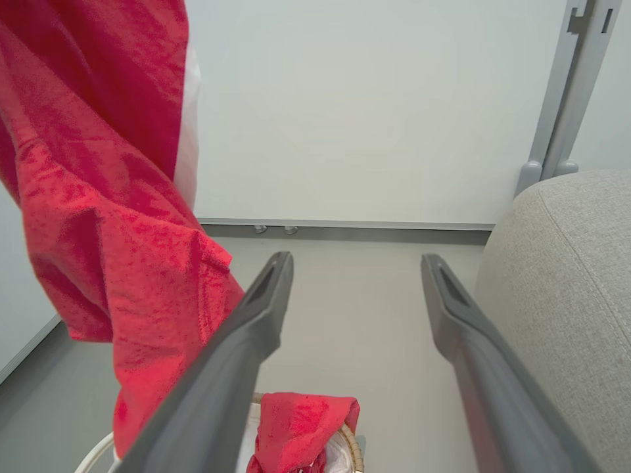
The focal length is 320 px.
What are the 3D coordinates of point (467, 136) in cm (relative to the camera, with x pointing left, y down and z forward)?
(-30.1, -19.9, 61.7)

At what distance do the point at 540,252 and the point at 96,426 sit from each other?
2.399 feet

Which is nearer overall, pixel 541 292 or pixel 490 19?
pixel 541 292

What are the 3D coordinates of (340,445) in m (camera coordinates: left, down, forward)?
(-0.028, 0.242, 0.371)

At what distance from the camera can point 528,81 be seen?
1.764 feet

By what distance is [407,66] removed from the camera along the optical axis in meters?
0.571

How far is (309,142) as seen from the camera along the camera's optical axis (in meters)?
0.703

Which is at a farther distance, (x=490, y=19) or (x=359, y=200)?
(x=359, y=200)

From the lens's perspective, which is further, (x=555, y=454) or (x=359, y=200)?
(x=359, y=200)

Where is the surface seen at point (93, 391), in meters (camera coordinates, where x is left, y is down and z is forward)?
(0.414, 0.291, 0.629)

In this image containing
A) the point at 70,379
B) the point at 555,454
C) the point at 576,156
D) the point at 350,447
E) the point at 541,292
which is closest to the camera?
the point at 555,454

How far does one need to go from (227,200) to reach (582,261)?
751mm

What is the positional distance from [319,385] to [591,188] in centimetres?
49.1

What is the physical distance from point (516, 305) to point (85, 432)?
2.306ft

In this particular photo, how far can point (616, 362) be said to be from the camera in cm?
20.7

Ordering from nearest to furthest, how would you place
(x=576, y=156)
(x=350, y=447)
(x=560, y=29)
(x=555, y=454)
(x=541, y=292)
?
1. (x=555, y=454)
2. (x=541, y=292)
3. (x=350, y=447)
4. (x=560, y=29)
5. (x=576, y=156)

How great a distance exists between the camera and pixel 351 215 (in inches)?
31.23

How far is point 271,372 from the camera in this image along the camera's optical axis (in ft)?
1.956

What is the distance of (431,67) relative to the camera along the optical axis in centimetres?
56.3

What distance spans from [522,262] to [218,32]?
2.094ft

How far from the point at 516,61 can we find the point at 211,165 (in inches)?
26.35

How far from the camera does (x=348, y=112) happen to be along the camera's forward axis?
2.116 ft

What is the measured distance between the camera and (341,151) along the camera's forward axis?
0.700 metres
